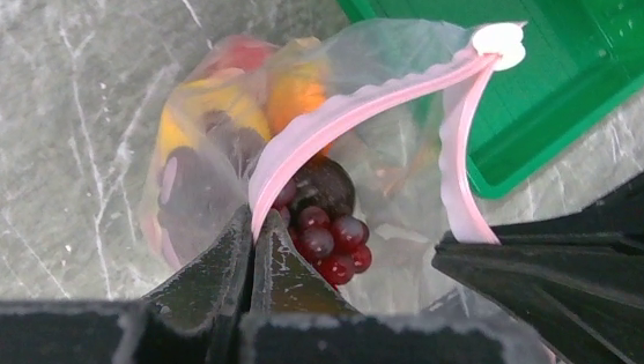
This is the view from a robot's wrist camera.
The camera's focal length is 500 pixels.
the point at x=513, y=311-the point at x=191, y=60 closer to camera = point at x=513, y=311
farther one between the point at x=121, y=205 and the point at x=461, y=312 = point at x=461, y=312
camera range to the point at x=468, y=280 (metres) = 0.192
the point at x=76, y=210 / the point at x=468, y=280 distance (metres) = 0.350
